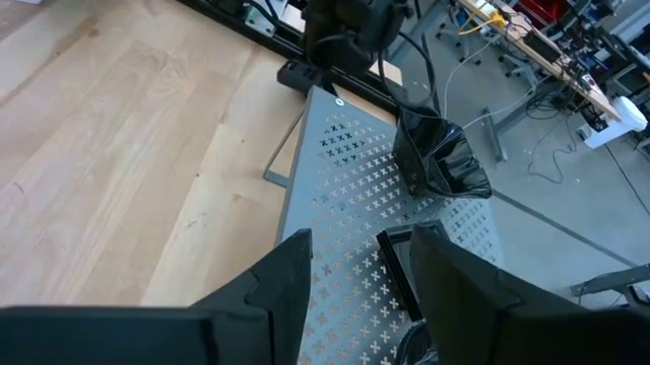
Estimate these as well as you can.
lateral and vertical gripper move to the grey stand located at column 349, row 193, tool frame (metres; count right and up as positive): [0.009, -0.045]
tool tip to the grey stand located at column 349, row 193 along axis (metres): 0.154
